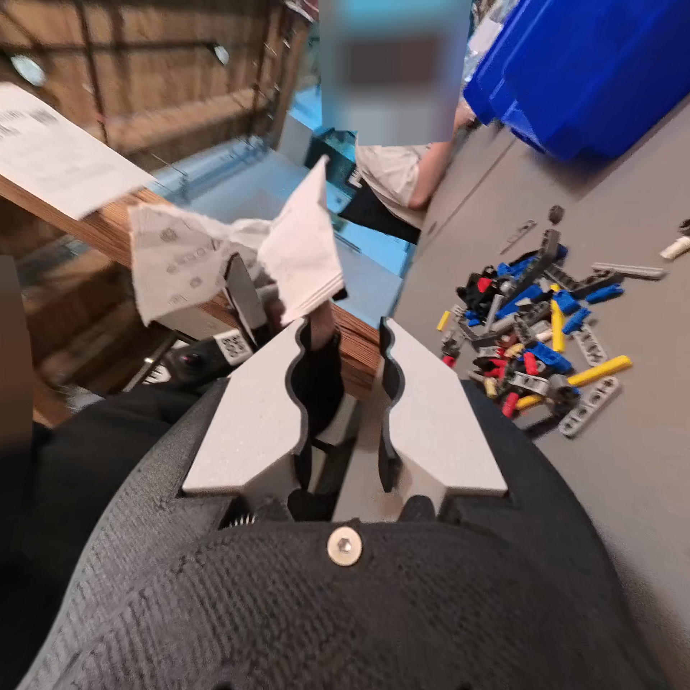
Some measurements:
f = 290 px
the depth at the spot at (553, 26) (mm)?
165
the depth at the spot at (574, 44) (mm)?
169
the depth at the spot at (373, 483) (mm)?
269
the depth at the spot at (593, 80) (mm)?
178
